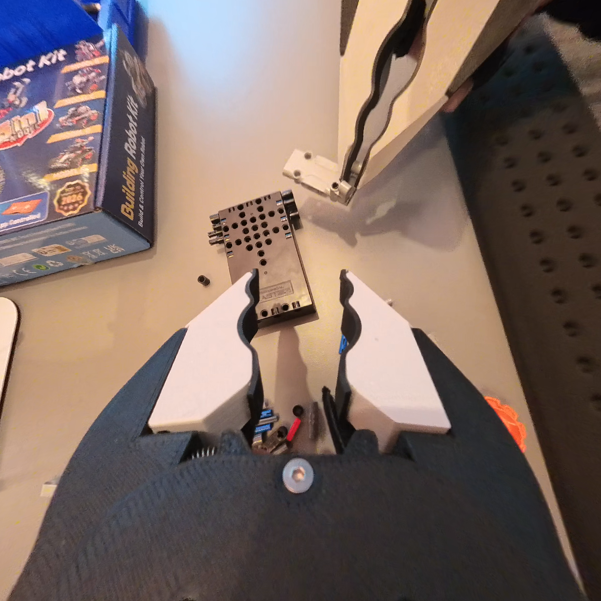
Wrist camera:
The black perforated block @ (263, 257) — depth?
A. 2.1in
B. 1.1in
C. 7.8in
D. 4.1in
C. 7.8in
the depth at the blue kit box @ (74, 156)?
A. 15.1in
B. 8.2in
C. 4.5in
B. 8.2in
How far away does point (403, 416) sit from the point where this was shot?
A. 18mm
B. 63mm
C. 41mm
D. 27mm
B. 63mm
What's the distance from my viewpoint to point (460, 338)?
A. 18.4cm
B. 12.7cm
A. 18.4cm
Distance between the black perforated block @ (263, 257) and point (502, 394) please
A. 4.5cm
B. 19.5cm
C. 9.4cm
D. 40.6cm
B. 19.5cm
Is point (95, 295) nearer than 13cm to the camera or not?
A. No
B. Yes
A. No
